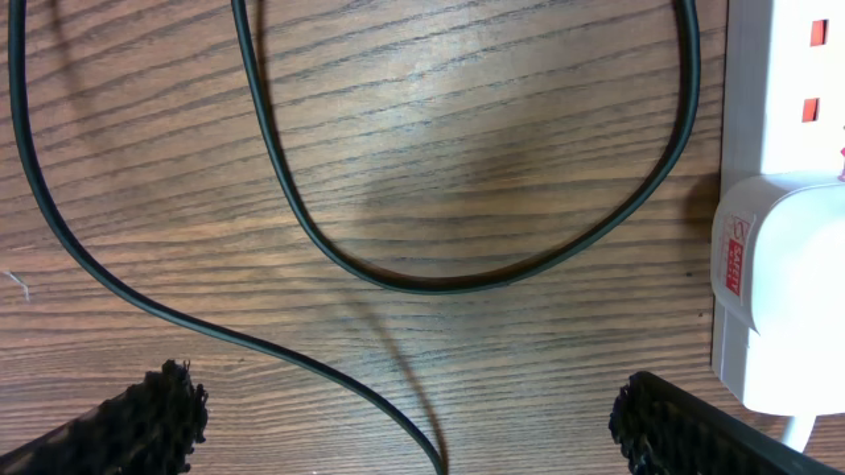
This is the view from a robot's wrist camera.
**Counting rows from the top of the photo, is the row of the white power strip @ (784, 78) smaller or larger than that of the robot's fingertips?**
smaller

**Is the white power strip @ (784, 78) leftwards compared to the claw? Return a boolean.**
false

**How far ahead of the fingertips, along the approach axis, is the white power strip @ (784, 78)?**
6.6 centimeters

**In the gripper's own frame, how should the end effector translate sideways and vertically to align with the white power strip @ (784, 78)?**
right by 11.1 centimeters and up by 6.1 centimeters

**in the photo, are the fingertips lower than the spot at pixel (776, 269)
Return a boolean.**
true

